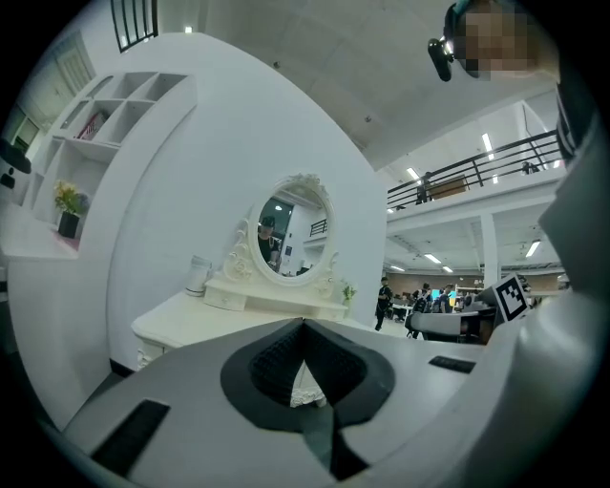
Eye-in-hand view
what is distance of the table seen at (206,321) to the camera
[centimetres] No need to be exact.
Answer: 38 centimetres
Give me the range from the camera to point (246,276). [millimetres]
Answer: 690 millimetres
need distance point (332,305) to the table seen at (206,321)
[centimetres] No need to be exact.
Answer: 64 centimetres
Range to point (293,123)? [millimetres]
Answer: 972 millimetres
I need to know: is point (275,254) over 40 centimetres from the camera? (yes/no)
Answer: yes
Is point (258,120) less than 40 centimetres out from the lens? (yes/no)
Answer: no
